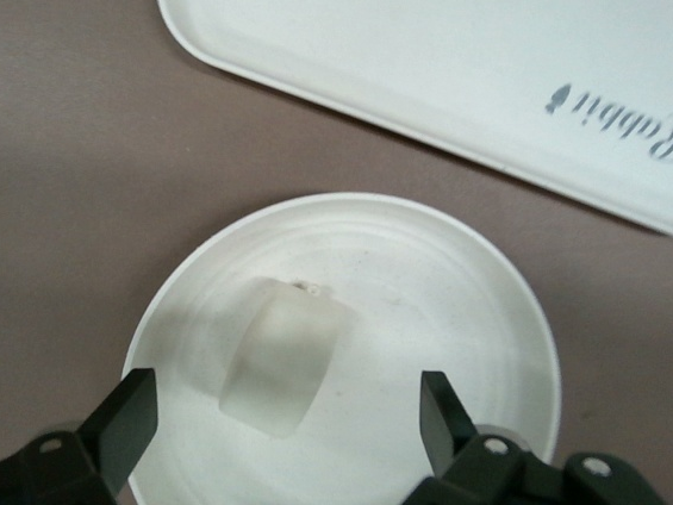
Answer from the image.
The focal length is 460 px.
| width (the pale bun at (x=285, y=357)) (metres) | 0.042 |
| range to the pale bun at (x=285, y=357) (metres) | 0.210 |
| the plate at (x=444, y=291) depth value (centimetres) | 21.9 |
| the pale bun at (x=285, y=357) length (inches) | 2.6 |
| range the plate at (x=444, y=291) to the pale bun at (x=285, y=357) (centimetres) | 8.1 |
